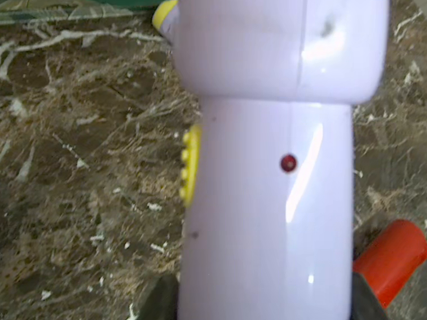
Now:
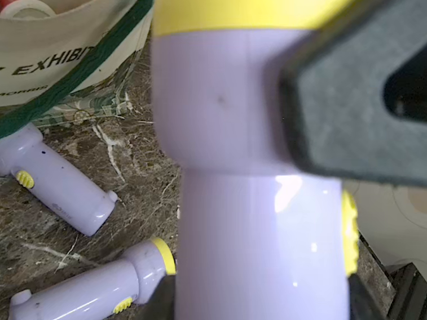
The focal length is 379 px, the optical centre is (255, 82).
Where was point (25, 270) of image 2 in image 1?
hidden
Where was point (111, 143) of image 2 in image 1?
hidden
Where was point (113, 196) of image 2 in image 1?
hidden
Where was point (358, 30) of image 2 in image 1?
moved
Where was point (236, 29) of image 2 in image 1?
moved
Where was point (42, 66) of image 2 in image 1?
out of view
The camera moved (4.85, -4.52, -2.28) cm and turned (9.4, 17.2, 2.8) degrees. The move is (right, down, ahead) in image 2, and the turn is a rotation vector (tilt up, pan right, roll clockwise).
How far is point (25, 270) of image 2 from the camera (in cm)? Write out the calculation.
Same point in image 1: hidden, so can't triangulate
Depth ≈ 30.2 cm
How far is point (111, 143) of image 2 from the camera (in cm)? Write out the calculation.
Same point in image 1: hidden, so can't triangulate
Depth ≈ 42.0 cm
